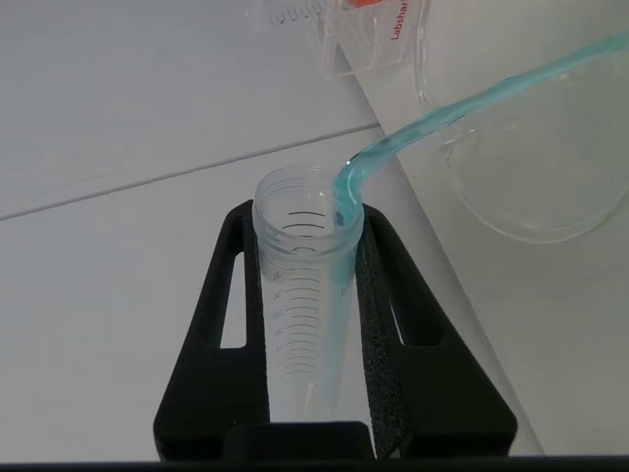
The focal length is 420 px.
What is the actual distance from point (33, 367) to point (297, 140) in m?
0.313

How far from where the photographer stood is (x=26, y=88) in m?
0.420

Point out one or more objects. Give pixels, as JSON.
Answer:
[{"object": "tipped test tube", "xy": [307, 276]}, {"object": "clear rack", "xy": [377, 39]}]

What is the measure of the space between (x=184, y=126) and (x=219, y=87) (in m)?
0.060

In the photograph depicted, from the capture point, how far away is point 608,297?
0.806 feet

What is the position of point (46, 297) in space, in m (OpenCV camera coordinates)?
(-0.233, 0.054, 0.346)

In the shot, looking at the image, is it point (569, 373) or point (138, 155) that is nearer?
point (569, 373)

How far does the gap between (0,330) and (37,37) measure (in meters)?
0.330

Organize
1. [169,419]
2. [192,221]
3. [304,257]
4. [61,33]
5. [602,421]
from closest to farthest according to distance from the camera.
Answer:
[169,419] → [304,257] → [602,421] → [192,221] → [61,33]

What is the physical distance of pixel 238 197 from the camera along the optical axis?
39.8 cm

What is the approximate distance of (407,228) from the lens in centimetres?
40.2

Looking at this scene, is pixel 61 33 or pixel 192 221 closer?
pixel 192 221

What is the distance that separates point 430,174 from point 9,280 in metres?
0.388

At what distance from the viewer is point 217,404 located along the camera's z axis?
2.68 inches

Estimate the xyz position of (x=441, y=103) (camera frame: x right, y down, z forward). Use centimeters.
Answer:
(9.6, -10.0, 33.0)

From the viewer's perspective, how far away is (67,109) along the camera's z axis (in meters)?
0.416

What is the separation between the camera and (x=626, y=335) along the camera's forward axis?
0.791 ft

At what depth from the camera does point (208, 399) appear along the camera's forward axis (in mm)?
69
